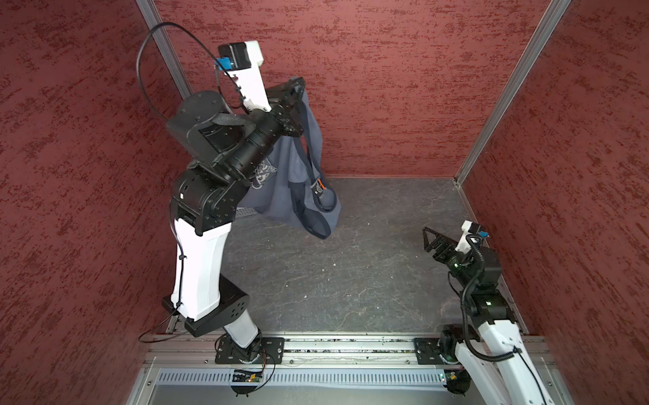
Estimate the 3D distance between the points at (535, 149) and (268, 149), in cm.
90.4
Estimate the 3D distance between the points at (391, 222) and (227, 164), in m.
0.860
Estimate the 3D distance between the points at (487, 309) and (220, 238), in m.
0.570
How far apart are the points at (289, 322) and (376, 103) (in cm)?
86.4
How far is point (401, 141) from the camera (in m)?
1.104
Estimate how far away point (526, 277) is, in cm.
85.5
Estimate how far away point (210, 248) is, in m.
0.360
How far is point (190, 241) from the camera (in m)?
0.348
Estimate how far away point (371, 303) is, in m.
0.852
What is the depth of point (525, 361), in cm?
46.7
